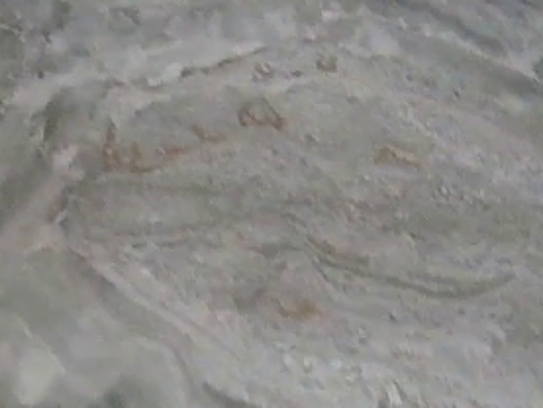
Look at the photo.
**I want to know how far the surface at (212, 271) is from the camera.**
It's about 20.0 centimetres away.

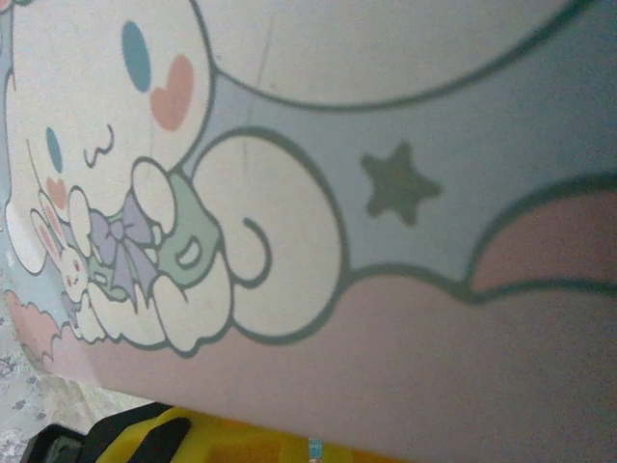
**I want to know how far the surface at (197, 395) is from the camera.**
It's about 9.0 centimetres away.

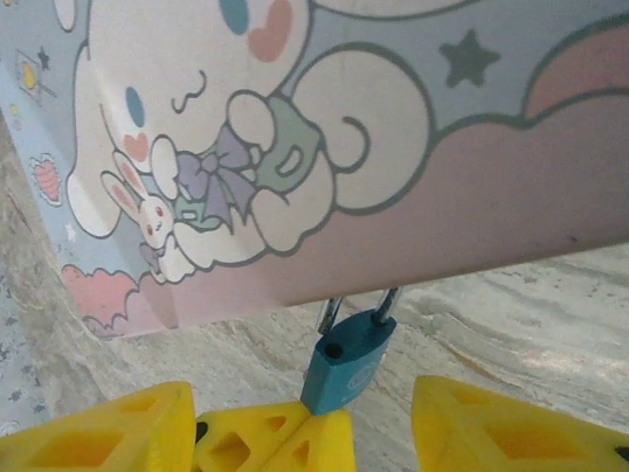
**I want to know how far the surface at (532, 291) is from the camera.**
It's about 12.4 centimetres away.

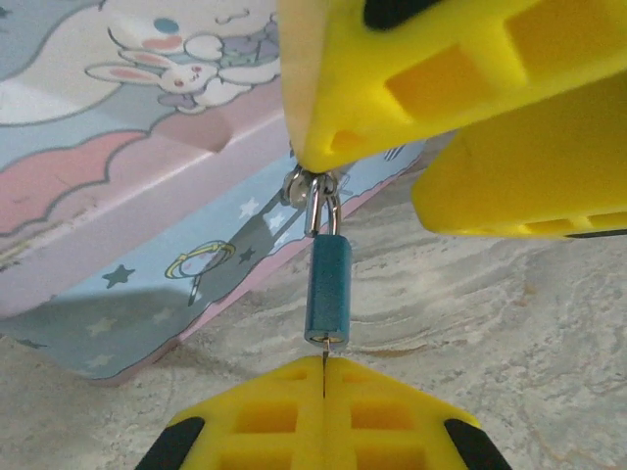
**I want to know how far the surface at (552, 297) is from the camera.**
It's about 14.9 centimetres away.

